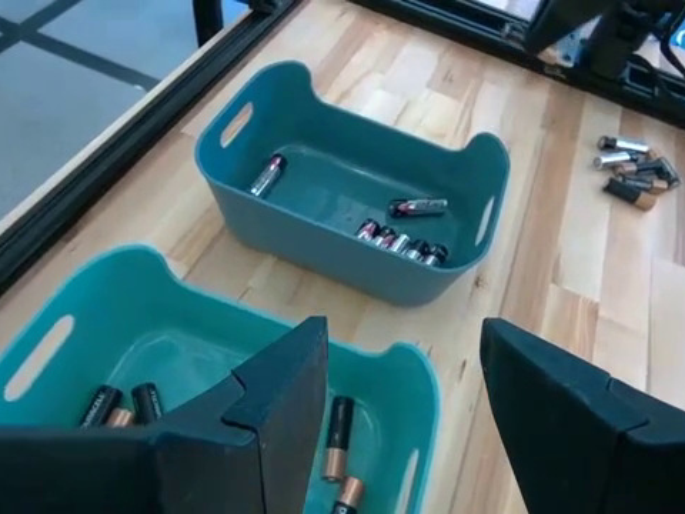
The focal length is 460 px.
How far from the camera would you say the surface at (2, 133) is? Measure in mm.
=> 1466 mm
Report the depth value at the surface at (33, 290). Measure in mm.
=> 324 mm
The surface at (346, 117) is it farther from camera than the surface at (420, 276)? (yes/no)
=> yes
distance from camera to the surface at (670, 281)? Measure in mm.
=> 394 mm
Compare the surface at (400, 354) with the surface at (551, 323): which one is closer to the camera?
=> the surface at (400, 354)
